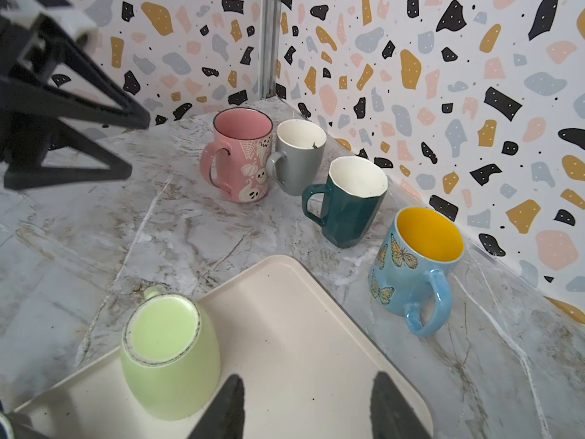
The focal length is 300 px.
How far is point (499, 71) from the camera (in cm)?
43.7
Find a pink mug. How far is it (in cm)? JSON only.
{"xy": [241, 147], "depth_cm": 41.9}
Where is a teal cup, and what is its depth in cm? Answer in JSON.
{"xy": [340, 210], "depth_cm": 41.0}
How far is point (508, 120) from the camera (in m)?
0.451
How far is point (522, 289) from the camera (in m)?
0.474
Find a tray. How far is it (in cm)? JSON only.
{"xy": [301, 354], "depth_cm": 34.9}
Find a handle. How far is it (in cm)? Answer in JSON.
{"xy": [436, 278], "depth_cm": 32.5}
